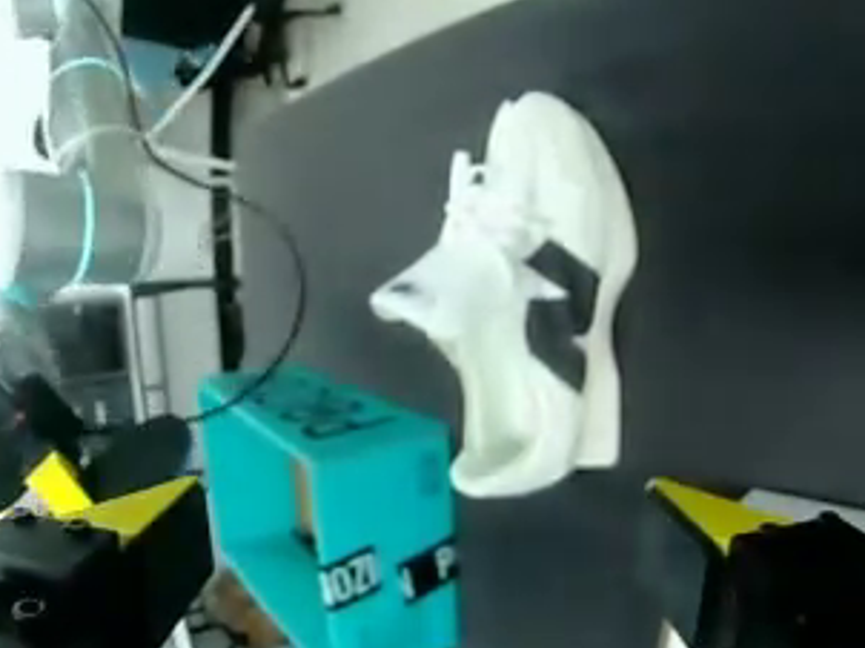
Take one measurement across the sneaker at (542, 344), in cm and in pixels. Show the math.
Physical size ≈ 25.3 cm
Endpoints: (455, 156), (599, 465)
Size in the image = √((599 - 455)² + (465 - 156)²) = 341 px
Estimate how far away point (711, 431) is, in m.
0.367
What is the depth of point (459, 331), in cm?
36.9
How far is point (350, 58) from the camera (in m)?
2.195
